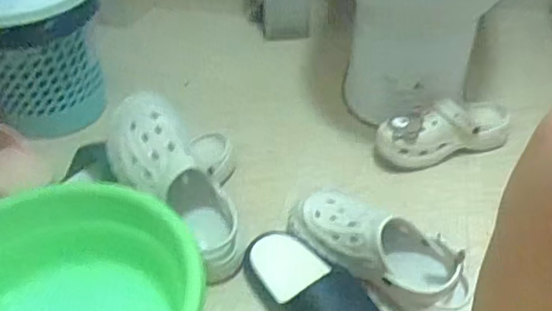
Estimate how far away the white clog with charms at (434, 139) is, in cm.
94.7
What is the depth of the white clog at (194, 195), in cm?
76.3
